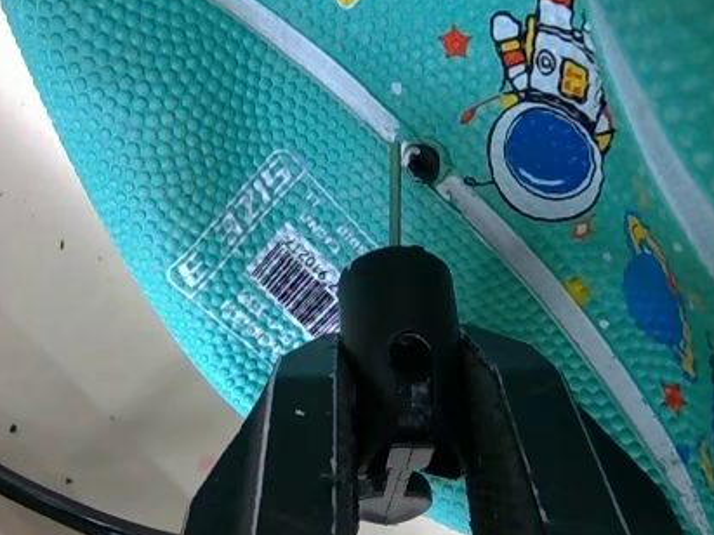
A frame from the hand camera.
Along the camera's viewing axis, pixel x=112, y=478 is 0.204 m out.
The photo places pixel x=631, y=244 at a depth of 0.099 m.
Between pixel x=666, y=515 and pixel x=113, y=198, the one lying at greater depth is pixel x=113, y=198.
